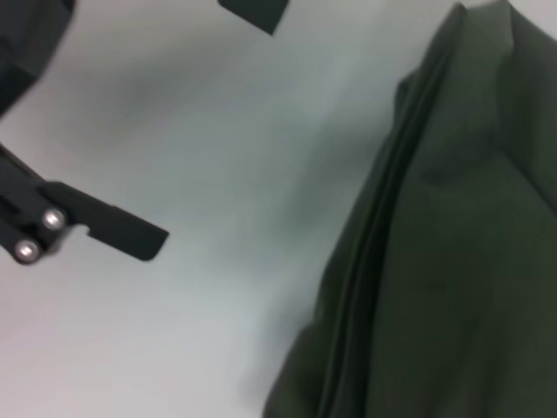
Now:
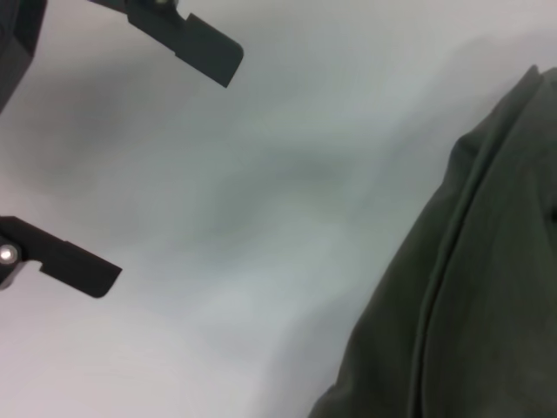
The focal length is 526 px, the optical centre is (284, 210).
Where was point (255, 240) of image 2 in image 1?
[296, 207]
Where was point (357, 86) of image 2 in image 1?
[379, 57]
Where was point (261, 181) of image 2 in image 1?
[297, 153]
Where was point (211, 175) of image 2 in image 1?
[251, 151]
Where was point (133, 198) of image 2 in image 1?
[182, 177]
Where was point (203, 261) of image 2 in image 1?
[250, 230]
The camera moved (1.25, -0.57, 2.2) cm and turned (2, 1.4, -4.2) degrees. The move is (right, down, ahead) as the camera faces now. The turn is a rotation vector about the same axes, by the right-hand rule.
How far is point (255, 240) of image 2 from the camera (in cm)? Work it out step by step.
Match in image 1: (296, 207)
Lens distortion: small
Without the rotation = (296, 207) rotated by (-2, -1.4, 4.2) degrees = (283, 226)
Disparity in x = 283 − 255 = 28 px
Pixels from centre = 283 − 284 = -1 px
Depth = (focal length × move right − pixels from centre × move ahead) ÷ disparity = (526 × 1.25 − (-1) × 2.2) ÷ 28 = (657.5 − (-2.2)) ÷ 28 = 659.7 ÷ 28 = 23.6 cm
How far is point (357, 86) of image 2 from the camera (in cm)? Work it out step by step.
Match in image 1: (379, 57)
Lens distortion: small
Without the rotation = (379, 57) rotated by (-2, -1.4, 4.2) degrees = (375, 84)
Disparity in x = 375 − 357 = 18 px
Pixels from centre = 375 − 284 = 91 px
Depth = (focal length × move right − pixels from centre × move ahead) ÷ disparity = (526 × 1.25 − 91 × 2.2) ÷ 18 = (657.5 − 200.2) ÷ 18 = 457.3 ÷ 18 = 25.4 cm
